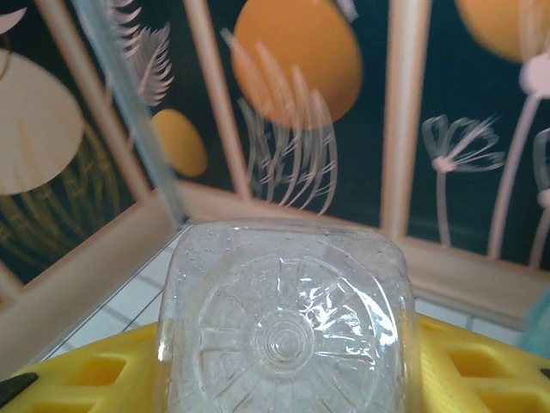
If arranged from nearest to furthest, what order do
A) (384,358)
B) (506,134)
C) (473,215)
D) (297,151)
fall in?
(384,358) → (506,134) → (473,215) → (297,151)

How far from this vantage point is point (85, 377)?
71mm

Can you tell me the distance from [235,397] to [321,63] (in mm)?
523

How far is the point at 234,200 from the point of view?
841mm

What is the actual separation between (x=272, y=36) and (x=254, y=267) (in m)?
0.533

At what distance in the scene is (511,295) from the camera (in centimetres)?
58.3

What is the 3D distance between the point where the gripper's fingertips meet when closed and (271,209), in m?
0.698

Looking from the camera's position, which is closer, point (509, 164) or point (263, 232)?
point (263, 232)

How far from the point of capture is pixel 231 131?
703mm

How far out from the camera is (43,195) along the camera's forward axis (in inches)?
27.08

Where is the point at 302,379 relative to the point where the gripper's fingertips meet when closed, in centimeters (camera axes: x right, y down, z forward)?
(0.3, -0.1, -2.6)

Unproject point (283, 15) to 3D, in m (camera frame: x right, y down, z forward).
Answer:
(0.012, -0.288, 0.499)

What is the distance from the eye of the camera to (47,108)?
659 mm

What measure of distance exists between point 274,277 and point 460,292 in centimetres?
67.2

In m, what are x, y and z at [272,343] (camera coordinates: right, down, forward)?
(0.000, 0.028, 0.070)

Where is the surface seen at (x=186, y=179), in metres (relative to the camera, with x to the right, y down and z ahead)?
(-0.236, -0.081, 0.902)

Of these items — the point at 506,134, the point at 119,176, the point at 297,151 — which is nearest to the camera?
the point at 506,134

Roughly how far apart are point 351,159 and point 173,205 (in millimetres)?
572

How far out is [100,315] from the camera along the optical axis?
74.3 centimetres

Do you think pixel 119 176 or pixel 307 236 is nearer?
pixel 307 236

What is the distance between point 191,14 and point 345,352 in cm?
64.9

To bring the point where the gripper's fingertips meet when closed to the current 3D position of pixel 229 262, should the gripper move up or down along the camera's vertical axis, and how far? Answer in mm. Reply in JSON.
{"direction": "up", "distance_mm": 22}

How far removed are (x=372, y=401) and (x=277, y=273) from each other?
0.032 meters

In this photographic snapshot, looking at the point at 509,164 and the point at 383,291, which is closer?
the point at 383,291

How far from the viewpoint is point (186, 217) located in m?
1.008

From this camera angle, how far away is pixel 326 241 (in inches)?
3.21

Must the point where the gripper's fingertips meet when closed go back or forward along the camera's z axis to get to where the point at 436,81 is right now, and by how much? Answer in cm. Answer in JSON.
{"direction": "forward", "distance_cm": 35.3}
